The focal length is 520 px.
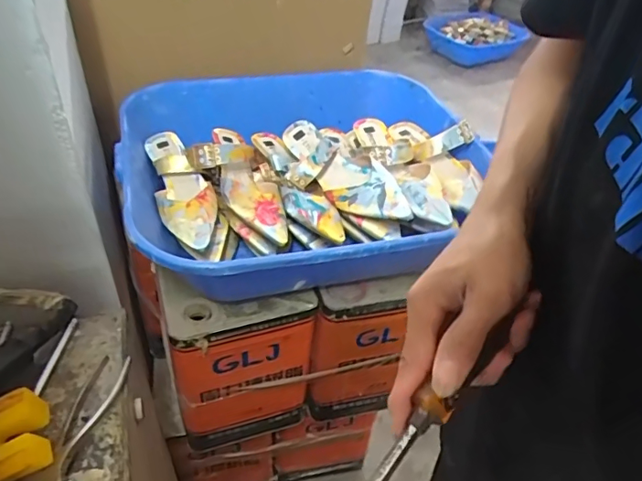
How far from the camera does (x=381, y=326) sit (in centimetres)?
85.9

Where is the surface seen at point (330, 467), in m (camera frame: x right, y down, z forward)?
(0.023, 0.543, 1.233)

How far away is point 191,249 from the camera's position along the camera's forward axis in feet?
2.447

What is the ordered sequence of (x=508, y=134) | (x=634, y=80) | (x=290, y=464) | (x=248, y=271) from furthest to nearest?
(x=290, y=464) → (x=248, y=271) → (x=508, y=134) → (x=634, y=80)

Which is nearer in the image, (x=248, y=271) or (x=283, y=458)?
(x=248, y=271)

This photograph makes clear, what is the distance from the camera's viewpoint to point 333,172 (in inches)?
31.71

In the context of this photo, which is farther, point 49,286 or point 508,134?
point 49,286

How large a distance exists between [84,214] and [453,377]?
25.30 inches

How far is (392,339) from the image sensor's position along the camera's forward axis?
0.893 meters

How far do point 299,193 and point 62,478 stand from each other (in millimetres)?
456

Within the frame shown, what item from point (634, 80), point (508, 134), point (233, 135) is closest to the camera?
point (634, 80)

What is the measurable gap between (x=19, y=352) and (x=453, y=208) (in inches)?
24.00

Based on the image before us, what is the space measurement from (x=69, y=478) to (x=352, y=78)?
0.800 metres

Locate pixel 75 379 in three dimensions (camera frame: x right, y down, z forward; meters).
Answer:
(-0.303, 0.172, 0.637)

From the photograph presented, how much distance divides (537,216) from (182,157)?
61.8 centimetres

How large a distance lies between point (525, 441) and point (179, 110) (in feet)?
2.715

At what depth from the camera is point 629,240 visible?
23.5 cm

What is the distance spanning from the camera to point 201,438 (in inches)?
36.67

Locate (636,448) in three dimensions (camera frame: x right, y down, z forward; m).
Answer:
(0.155, 0.102, 0.252)

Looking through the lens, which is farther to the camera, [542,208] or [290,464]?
[290,464]

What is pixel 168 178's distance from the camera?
81.9 centimetres

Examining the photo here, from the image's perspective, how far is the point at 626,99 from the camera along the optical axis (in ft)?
0.807

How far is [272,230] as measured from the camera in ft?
2.476
